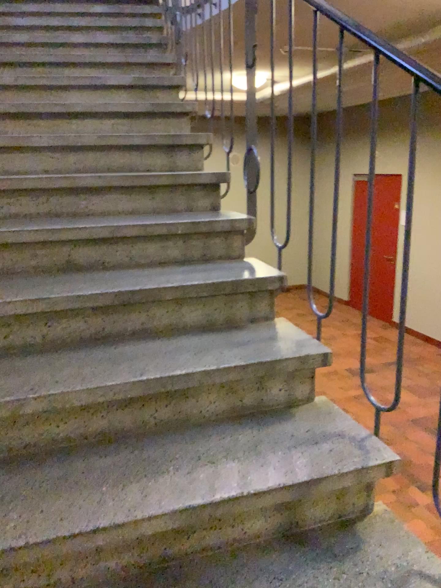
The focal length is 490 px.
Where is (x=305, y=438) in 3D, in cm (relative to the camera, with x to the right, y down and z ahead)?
(22, 39, 127)

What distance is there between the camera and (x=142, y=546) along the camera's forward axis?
1.07 metres

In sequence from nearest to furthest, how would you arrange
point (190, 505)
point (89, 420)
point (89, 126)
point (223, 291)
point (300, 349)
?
point (190, 505)
point (89, 420)
point (300, 349)
point (223, 291)
point (89, 126)

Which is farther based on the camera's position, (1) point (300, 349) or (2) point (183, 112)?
(2) point (183, 112)

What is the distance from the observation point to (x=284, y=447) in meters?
1.23

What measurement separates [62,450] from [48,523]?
28 cm

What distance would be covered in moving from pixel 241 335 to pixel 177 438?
1.32ft

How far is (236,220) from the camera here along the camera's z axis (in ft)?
6.15

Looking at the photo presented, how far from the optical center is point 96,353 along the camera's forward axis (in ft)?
4.69

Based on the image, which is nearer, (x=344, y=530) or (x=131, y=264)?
(x=344, y=530)

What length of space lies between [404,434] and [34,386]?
12.7 feet

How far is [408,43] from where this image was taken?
3.79 metres

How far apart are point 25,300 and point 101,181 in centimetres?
74

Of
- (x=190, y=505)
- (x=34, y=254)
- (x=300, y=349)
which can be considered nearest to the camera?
(x=190, y=505)

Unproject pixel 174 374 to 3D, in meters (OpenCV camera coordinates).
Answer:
(-0.12, 0.23, 1.30)

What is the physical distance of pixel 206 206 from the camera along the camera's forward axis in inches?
82.2

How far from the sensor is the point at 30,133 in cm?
223

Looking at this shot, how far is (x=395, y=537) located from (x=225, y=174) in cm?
150

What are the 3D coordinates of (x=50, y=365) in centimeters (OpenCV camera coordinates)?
(-47, 21, 136)

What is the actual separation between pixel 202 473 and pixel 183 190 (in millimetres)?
1285

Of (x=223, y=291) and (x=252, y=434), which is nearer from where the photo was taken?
(x=252, y=434)

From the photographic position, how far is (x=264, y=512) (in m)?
1.16

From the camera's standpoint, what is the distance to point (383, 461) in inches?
46.8
